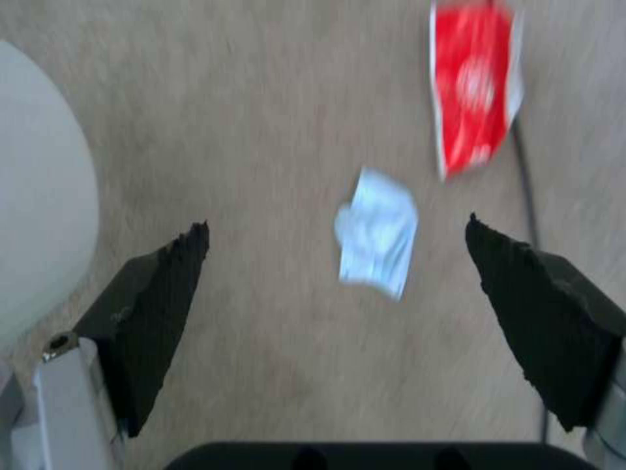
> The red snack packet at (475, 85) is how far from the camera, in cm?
44
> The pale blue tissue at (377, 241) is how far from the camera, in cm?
44
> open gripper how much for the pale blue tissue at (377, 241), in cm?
11
